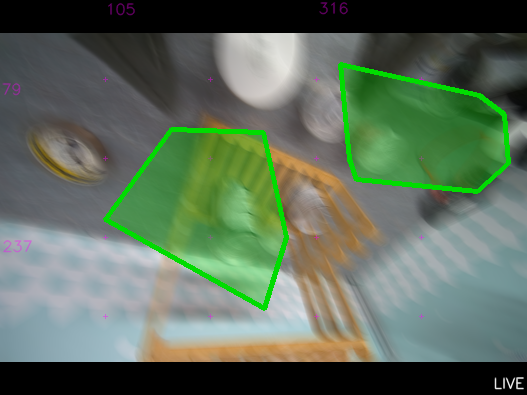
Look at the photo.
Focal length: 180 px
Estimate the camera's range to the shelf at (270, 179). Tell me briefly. Roughly 0.386 meters from the viewpoint.
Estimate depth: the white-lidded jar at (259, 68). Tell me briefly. The camera is 0.195 meters from the white-lidded jar at (259, 68).
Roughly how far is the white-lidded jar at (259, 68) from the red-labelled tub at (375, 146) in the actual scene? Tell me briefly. They're about 0.244 meters apart.
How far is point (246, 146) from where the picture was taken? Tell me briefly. Around 0.336 meters.
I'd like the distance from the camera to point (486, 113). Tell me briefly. 0.262 meters.
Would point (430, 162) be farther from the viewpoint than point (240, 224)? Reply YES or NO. YES.
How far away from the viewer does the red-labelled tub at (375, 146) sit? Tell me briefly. That's 0.328 meters.
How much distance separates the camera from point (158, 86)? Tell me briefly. 0.081 meters from the camera.
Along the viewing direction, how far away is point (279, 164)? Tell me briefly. Around 0.366 meters.
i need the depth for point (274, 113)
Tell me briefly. Its depth is about 0.324 meters.
